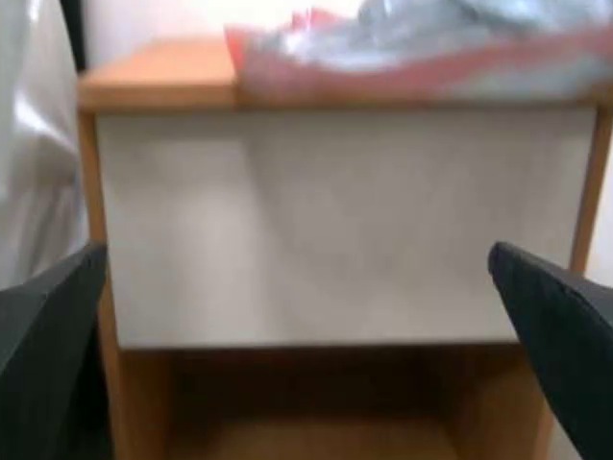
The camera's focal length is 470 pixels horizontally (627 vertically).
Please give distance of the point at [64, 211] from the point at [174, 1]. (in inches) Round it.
Looks like 11 inches.
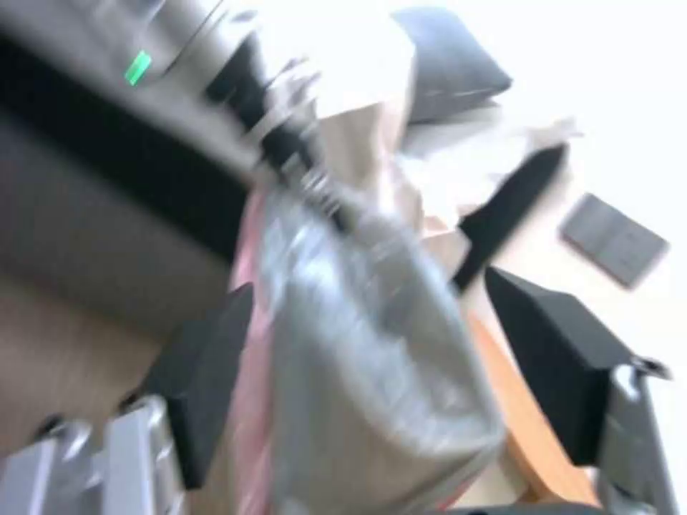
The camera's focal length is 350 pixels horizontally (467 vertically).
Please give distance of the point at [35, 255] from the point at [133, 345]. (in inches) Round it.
Looks like 8 inches.
